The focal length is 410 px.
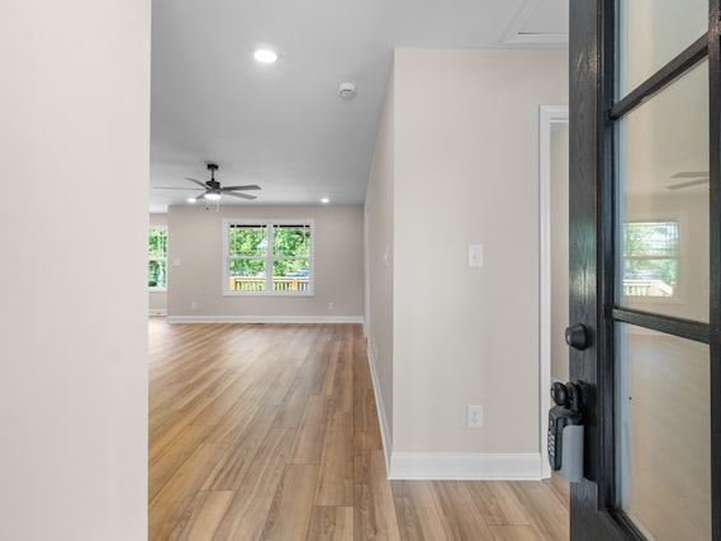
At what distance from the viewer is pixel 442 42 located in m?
2.21

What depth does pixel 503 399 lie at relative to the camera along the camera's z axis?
2267 mm

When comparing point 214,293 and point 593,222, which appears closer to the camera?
point 593,222

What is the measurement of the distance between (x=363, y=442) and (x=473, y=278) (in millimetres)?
1282

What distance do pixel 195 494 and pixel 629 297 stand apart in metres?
2.12

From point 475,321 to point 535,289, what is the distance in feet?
1.23

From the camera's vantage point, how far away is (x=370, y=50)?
7.56ft

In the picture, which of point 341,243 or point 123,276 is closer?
point 123,276

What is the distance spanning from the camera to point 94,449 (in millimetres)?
1109

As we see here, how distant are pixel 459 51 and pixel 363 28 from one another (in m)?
0.56

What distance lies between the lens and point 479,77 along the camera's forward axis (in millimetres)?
2284

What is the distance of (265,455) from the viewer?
2422mm

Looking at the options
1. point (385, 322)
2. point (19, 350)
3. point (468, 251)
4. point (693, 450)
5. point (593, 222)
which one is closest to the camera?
point (693, 450)

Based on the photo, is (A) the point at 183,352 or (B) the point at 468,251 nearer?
(B) the point at 468,251

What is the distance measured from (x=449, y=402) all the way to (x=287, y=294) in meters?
6.65

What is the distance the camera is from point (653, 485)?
23.1 inches

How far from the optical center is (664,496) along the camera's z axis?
0.56 m

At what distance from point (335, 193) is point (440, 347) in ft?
16.7

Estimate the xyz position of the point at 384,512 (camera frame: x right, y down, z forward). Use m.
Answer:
(0.11, 1.12, 1.88)

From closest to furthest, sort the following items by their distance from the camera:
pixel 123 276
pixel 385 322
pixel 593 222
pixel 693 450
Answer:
pixel 693 450 → pixel 593 222 → pixel 123 276 → pixel 385 322

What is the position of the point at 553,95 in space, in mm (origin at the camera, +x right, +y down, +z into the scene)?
(1068, -973, 2299)

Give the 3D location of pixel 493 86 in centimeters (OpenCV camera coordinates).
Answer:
(74, -102, 229)

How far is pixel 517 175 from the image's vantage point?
229 cm
